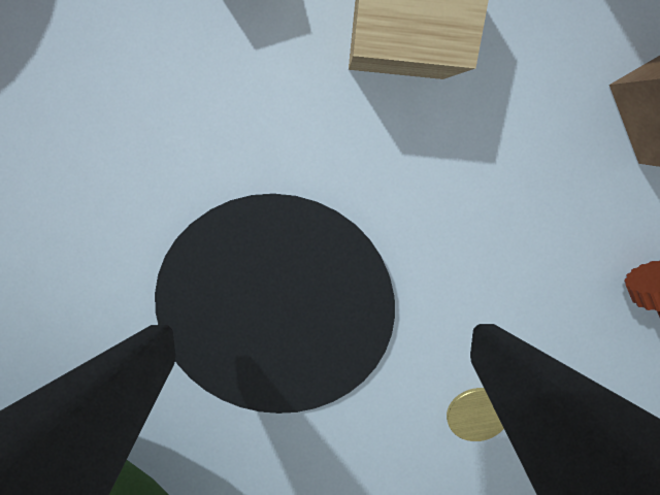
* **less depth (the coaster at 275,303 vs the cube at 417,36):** The cube
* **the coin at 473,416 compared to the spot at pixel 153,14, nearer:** The spot at pixel 153,14
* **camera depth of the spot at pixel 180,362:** 0.16 meters
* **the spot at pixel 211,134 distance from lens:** 0.13 meters
